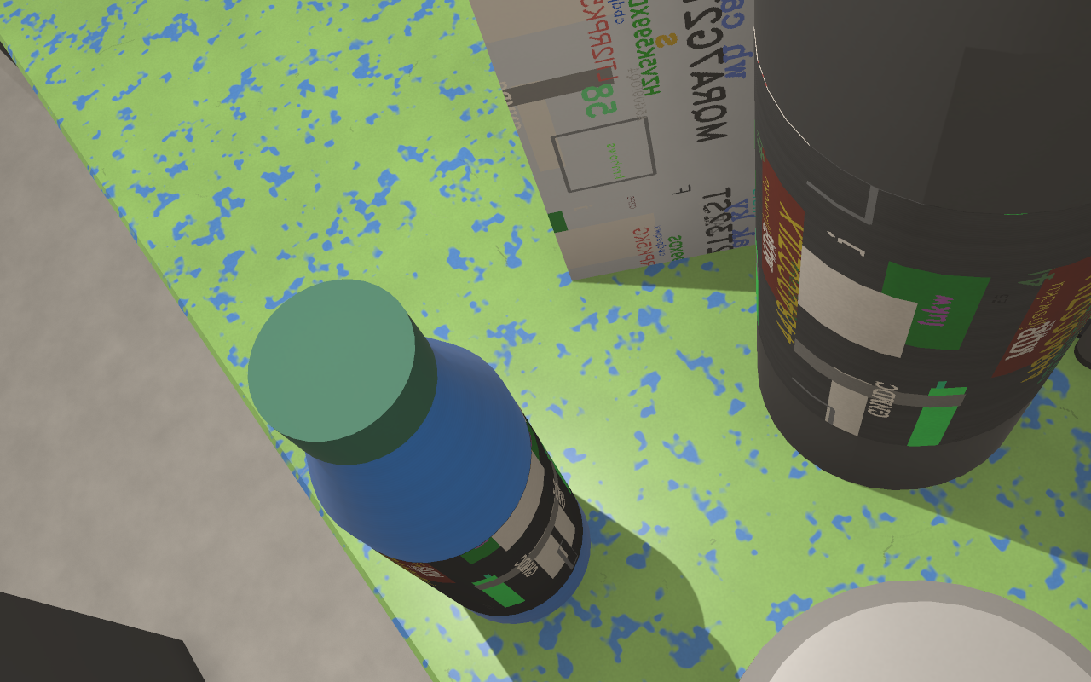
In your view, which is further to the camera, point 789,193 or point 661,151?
point 661,151

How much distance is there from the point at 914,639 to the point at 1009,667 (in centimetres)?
1.4

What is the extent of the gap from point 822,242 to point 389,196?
210 mm

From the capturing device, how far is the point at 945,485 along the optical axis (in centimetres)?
28.0

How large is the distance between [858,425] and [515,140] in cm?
17.1

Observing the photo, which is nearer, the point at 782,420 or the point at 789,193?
the point at 789,193

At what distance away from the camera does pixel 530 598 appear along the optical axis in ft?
0.862

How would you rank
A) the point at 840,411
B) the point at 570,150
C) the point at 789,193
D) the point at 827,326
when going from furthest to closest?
the point at 570,150 → the point at 840,411 → the point at 827,326 → the point at 789,193

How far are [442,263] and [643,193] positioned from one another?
86 mm

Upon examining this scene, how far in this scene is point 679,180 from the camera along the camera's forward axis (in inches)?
11.15

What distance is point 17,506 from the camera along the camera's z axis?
3.953 ft

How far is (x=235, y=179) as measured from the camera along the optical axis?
37.5cm

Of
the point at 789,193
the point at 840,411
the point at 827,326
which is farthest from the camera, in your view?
the point at 840,411

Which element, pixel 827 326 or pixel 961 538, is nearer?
pixel 827 326

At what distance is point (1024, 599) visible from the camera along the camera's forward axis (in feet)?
0.865

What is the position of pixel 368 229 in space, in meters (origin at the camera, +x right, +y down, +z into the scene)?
(-0.063, -0.040, 0.354)

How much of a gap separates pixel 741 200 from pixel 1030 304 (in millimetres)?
128

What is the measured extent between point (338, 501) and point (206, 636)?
3.284ft

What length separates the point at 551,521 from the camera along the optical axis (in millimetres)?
240

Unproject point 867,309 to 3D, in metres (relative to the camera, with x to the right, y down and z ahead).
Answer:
(0.061, -0.006, 0.189)

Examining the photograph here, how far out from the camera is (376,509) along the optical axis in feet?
0.620

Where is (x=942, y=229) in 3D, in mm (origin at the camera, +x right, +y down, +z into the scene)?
(62, -17, 156)

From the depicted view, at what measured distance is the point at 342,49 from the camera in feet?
1.287
